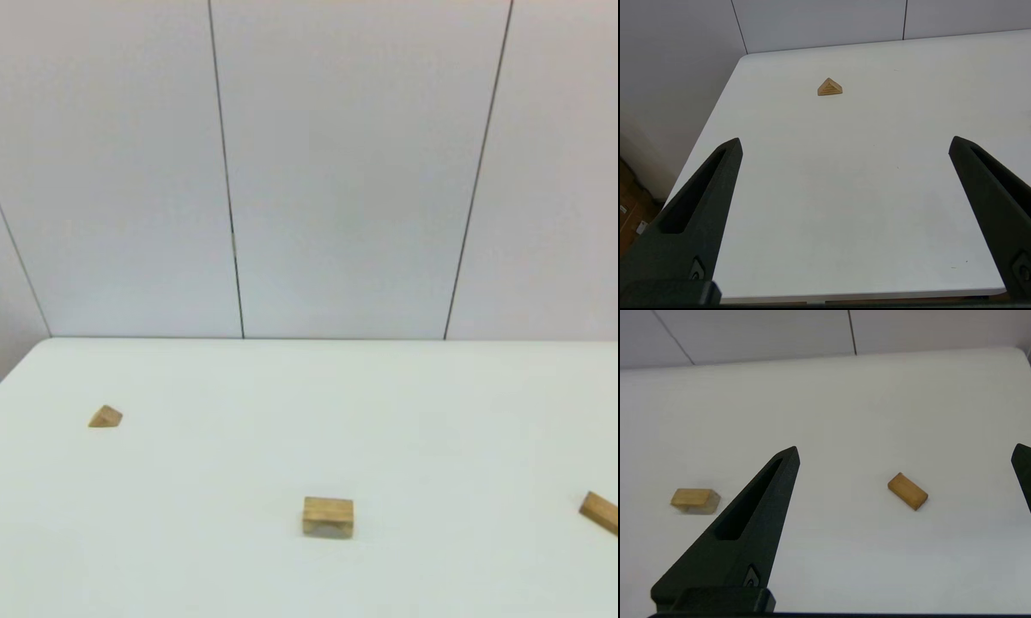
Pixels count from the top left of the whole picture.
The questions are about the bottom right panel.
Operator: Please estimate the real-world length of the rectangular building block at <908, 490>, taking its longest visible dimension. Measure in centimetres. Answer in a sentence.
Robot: Judging from the image, the rectangular building block at <908, 490> is about 6.3 cm long.
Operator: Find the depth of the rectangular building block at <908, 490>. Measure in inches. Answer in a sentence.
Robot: The rectangular building block at <908, 490> appears at a camera distance of 17.2 in.
